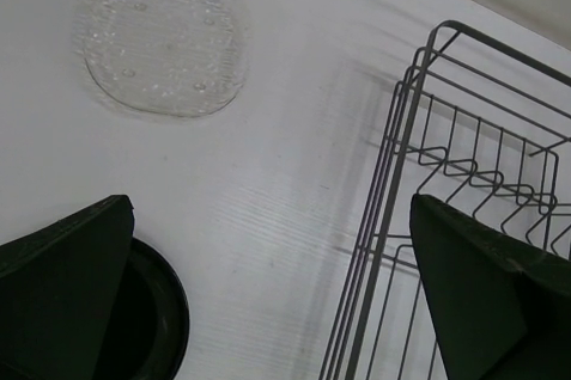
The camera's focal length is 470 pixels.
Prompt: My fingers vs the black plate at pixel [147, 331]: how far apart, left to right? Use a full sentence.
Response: Measured left/right from the fingertips, the black plate sits 103 mm to the left.

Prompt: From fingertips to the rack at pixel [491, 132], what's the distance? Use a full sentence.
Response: The gap from the gripper tips to the rack is around 439 mm.

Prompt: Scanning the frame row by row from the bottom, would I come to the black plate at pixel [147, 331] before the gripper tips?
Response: Yes.

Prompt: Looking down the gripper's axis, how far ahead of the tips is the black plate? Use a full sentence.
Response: For the fingertips to be even with the black plate, the arm must advance 41 mm.

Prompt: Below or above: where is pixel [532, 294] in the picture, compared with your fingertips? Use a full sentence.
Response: In the picture, pixel [532, 294] is below the fingertips.

